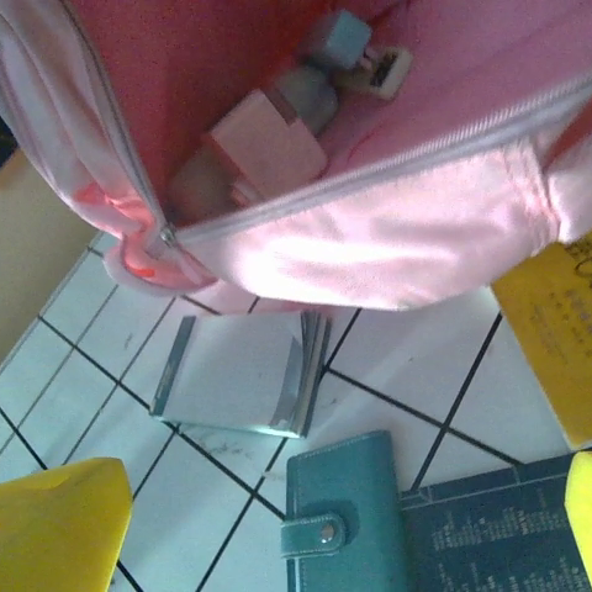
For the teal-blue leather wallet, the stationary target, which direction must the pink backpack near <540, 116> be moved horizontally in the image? left
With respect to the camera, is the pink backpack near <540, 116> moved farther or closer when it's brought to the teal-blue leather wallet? farther
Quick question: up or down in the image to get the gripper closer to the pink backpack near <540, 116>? up
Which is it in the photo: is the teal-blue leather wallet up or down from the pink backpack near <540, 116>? down
